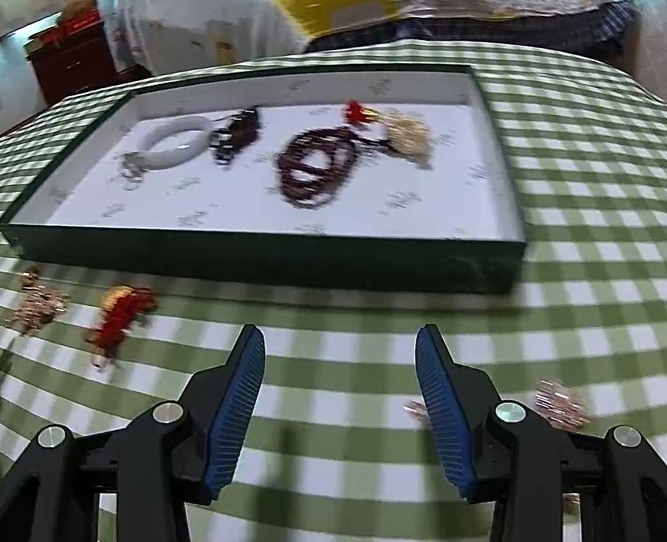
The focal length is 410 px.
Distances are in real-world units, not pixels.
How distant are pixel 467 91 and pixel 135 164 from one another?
10.90 inches

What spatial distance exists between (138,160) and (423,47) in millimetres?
380

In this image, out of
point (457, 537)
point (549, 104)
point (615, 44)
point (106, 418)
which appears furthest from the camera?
point (615, 44)

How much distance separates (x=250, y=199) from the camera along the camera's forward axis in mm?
247

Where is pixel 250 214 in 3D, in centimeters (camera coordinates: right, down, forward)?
(-5.0, -3.4, 23.8)

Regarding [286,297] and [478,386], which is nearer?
[478,386]

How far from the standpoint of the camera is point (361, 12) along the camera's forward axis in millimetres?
552

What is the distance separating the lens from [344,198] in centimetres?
23.8

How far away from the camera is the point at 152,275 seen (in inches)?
8.34

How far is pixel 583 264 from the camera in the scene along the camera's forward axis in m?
0.18

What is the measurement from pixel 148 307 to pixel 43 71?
7.128 feet

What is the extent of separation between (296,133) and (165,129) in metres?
0.13

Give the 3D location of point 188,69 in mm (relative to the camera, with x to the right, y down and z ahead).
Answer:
(-395, -532, 942)

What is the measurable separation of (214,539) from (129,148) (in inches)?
12.77

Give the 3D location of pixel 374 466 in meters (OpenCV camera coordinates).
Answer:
(0.014, 0.071, 0.135)

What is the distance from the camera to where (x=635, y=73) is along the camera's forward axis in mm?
1145

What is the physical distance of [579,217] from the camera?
20.7 centimetres

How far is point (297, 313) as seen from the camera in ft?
0.61

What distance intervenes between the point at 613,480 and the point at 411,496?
8.8 cm

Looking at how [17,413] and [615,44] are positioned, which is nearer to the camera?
[17,413]

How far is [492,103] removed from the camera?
308 millimetres

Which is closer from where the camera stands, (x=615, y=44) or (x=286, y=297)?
(x=286, y=297)

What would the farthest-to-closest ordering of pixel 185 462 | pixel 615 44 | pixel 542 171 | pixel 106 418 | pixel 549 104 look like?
pixel 615 44
pixel 549 104
pixel 542 171
pixel 106 418
pixel 185 462
